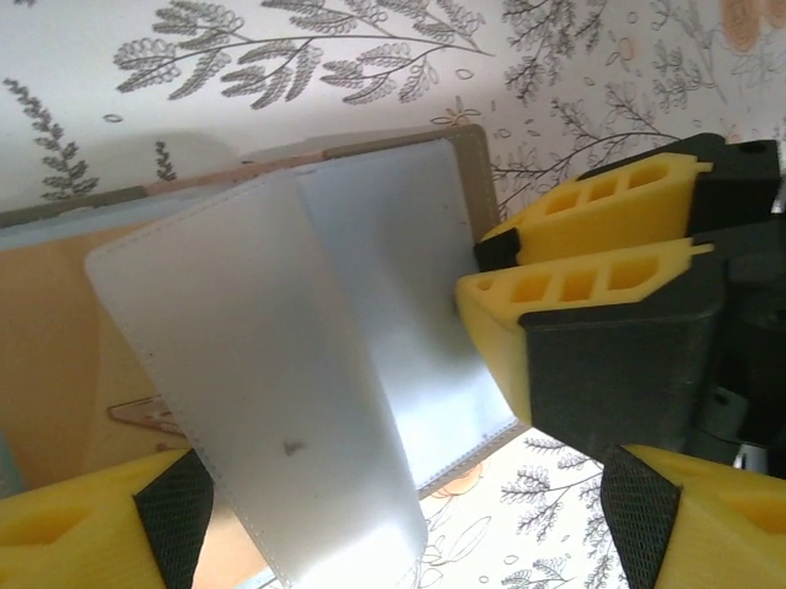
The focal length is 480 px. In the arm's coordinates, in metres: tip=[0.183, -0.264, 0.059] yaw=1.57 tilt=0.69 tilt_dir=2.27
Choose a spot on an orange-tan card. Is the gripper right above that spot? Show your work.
Orange-tan card: pixel (55, 356)
Spot straight below the gripper: (359, 441)
Gap right in the image ≈ -0.059 m
Gap up in the image ≈ 0.023 m
Image right, in the arm's axes = (cos(yaw), sin(yaw)) = (cos(1.57), sin(1.57)) = (0.001, 1.000)
Image up, in the arm's axes = (-sin(yaw), cos(yaw)) = (-1.000, 0.001)
Move = gap right * image right + gap up * image up = -0.059 * (0.001, 1.000) + 0.023 * (-1.000, 0.001) = (-0.023, -0.059) m
New position = tip + move = (0.183, -0.264) + (-0.023, -0.059) = (0.160, -0.323) m
Length of the move = sqrt((-0.023)^2 + (-0.059)^2) = 0.063 m
Lined up (within 0.02 m)? 0.063 >= 0.02, so no
